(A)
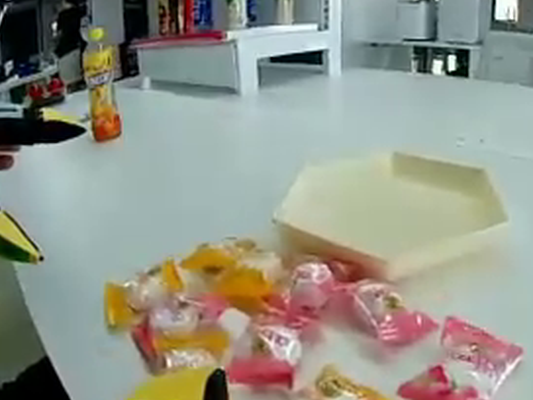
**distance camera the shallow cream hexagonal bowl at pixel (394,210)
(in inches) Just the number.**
15.3

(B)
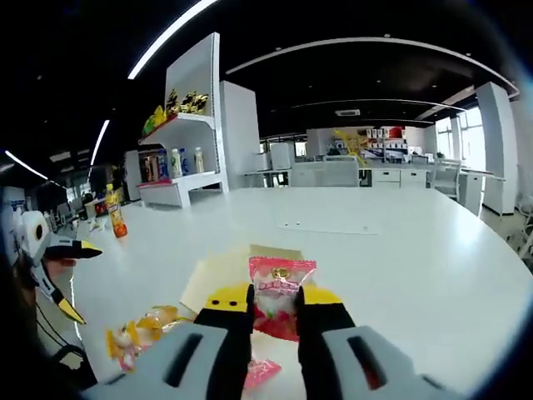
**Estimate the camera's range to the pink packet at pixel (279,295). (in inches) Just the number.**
3.8

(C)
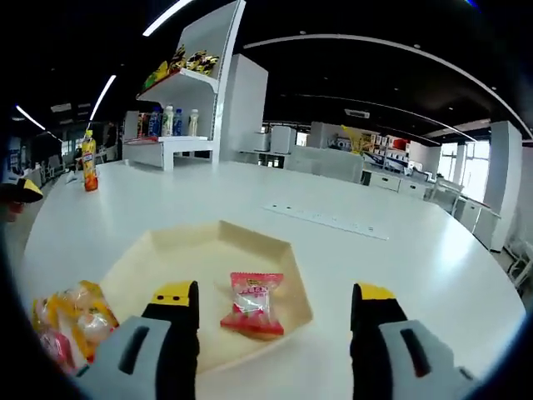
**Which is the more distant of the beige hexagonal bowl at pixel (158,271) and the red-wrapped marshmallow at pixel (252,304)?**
beige hexagonal bowl

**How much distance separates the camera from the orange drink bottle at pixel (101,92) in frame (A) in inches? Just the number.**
30.0

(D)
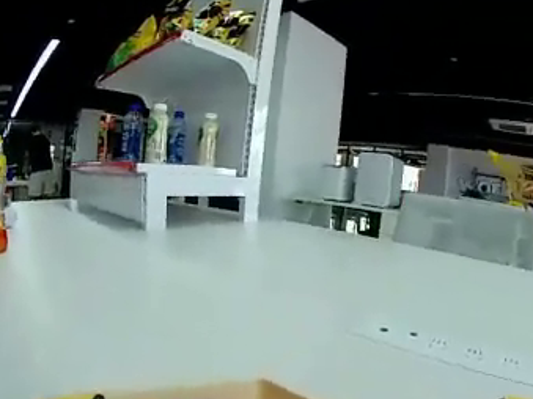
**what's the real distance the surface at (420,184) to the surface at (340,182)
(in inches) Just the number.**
181.3

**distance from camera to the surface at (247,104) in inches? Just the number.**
40.3

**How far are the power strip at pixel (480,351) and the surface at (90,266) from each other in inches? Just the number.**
22.1

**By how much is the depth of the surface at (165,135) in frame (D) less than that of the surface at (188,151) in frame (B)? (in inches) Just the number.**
8.8

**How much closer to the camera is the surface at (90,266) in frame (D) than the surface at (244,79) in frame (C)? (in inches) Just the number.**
79.5

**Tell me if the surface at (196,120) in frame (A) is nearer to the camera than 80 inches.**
yes

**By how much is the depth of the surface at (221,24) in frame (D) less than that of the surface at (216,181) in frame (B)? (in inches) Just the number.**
6.1

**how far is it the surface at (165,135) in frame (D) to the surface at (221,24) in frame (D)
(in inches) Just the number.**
15.6

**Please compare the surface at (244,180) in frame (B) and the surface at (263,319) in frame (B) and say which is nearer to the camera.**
surface at (263,319) in frame (B)

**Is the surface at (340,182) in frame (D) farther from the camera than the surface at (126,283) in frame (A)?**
yes

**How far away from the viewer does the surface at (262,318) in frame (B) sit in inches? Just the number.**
3.5

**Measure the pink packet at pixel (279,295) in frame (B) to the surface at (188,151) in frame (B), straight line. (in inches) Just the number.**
51.2

